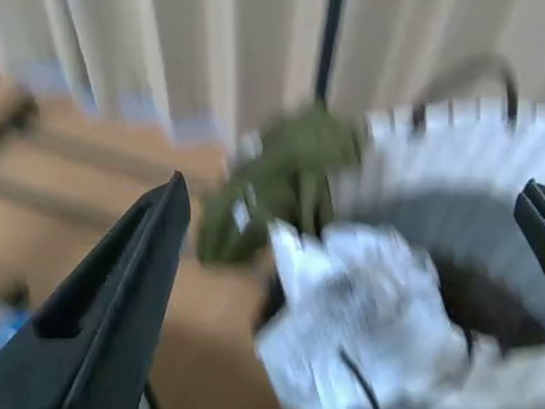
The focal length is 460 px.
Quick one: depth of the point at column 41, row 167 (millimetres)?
1039 mm.
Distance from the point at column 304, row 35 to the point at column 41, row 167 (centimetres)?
63.1 cm.
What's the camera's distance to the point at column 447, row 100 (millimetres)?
805 mm.
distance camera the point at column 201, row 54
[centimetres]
99.0 cm.
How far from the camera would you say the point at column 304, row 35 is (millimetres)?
841 mm.
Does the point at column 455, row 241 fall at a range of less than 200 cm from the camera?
Yes.
